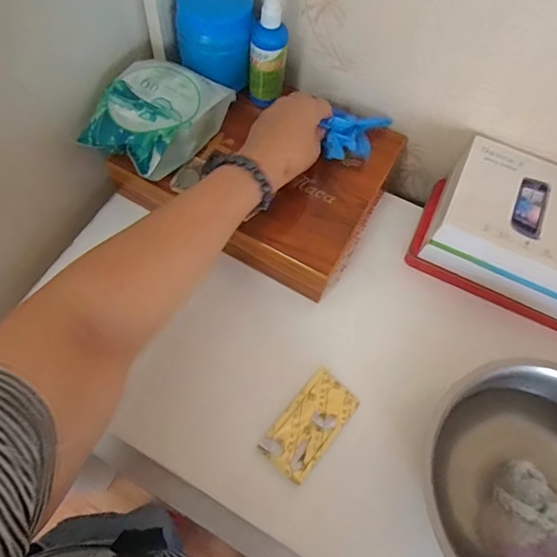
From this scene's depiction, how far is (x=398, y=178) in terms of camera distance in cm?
59.3

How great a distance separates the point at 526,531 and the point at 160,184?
0.453 meters

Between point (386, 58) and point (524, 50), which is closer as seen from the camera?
point (524, 50)

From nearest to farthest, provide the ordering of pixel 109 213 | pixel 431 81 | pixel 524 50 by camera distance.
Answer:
1. pixel 524 50
2. pixel 431 81
3. pixel 109 213

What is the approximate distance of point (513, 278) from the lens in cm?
44.6

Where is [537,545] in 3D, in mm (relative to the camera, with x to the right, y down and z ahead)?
(211, 217, 394)

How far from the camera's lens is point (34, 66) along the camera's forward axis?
0.348m

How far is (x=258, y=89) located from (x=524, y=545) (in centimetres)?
51.2

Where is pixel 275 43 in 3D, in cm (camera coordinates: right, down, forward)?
(-0.3, -24.8, 45.4)

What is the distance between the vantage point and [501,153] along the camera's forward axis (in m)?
0.476

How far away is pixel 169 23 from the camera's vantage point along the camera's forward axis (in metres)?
0.476

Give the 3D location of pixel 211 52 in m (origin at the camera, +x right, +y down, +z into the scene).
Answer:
(-0.073, -0.247, 0.469)

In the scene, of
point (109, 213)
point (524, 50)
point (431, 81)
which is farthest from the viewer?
point (109, 213)

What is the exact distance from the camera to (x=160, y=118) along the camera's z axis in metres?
0.427

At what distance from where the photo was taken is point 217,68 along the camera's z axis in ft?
1.577

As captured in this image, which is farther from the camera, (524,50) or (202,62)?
(202,62)

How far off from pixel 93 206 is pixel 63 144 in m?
0.131

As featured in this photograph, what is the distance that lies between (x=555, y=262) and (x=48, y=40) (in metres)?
0.491

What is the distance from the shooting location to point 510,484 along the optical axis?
40.4 cm

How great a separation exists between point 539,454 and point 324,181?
0.328 metres

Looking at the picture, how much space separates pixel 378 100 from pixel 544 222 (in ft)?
0.725

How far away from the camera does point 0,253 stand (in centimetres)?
42.6

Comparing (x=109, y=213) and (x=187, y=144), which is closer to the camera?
(x=187, y=144)
